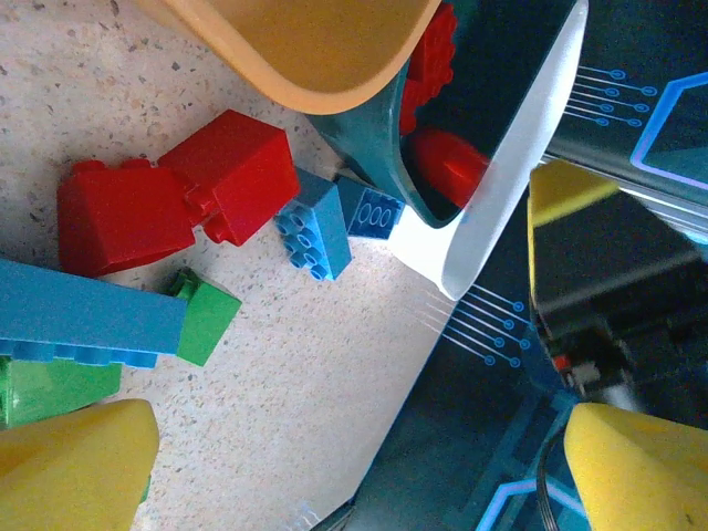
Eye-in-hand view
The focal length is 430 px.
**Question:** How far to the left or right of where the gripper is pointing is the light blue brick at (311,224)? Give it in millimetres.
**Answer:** 25 mm left.

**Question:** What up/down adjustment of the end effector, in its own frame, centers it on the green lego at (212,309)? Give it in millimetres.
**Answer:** 23 mm down.

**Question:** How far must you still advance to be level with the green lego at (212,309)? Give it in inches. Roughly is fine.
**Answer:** 3 in.

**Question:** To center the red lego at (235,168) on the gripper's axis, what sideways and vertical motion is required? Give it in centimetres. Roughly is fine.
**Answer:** 5 cm left and 3 cm up.

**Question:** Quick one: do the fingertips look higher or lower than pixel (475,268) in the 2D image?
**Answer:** Lower.

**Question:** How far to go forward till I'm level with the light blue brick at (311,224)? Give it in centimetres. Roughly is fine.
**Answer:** 13 cm.

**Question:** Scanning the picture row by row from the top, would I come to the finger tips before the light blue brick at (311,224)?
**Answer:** No.

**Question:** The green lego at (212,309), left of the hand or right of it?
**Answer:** Left.

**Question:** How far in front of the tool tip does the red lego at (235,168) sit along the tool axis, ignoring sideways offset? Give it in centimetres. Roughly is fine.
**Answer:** 8 cm.

